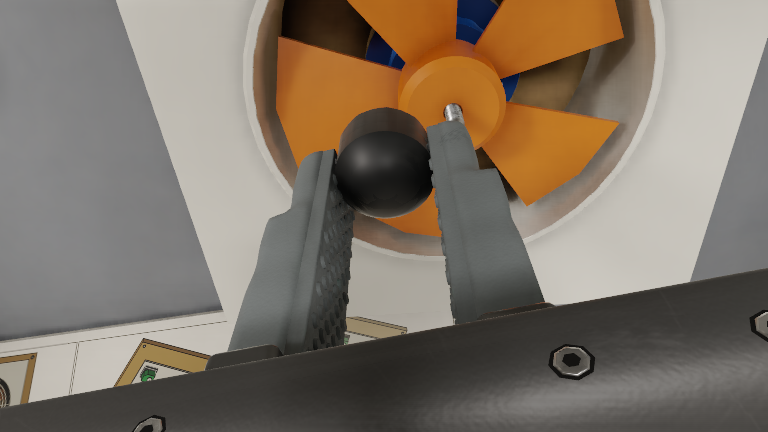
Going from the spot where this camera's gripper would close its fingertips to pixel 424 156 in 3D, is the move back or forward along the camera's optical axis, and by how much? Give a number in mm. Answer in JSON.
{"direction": "back", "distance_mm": 18}

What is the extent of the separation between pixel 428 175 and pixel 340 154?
0.90 inches

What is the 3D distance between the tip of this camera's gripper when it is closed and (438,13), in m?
0.078

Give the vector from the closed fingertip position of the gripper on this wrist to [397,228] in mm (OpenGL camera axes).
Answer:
(5, -20, -98)

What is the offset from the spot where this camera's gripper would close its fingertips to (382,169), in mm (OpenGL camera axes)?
(-2, -2, 22)

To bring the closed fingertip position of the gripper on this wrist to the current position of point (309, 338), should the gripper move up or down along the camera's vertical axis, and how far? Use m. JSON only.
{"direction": "down", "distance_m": 0.035}

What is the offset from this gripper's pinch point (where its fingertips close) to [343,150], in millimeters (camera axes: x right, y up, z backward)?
(-11, 3, 18)

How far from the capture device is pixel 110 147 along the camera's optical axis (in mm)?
311

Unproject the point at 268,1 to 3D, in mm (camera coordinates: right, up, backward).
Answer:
(-40, 74, -184)

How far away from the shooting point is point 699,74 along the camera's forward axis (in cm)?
20.7

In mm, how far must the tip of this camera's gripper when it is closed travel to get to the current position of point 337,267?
42

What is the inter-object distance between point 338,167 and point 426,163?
22 millimetres

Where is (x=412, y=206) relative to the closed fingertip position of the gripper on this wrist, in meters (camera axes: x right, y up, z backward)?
(0.006, -0.011, 0.014)

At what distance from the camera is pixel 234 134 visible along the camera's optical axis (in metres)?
0.221

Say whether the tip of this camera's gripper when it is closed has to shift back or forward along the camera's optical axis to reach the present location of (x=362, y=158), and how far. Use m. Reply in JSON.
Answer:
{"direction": "back", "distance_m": 0.021}

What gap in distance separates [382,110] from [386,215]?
0.092ft

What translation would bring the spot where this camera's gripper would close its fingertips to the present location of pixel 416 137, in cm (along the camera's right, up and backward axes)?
(0.7, 0.6, 1.8)

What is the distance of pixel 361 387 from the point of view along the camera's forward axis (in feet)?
0.204

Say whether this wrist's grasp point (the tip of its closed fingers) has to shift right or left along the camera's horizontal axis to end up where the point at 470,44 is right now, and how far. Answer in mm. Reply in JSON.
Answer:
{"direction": "right", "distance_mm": 32}

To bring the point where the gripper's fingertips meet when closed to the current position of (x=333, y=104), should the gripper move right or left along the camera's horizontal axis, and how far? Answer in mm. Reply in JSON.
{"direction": "left", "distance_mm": 21}
